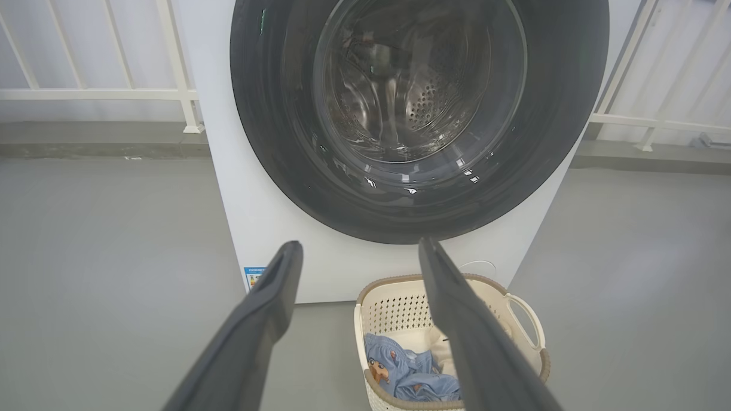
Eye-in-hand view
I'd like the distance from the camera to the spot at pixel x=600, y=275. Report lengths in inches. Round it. It's about 29 in away.
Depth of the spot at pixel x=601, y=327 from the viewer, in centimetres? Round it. 62 cm, roughly.
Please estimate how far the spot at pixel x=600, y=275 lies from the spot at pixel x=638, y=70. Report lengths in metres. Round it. Roughly 1.04 m in a straight line.
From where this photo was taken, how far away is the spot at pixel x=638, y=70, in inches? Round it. That's 46 in.
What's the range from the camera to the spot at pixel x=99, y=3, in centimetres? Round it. Roughly 81 cm.
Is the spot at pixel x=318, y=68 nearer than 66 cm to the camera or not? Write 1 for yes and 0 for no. 1
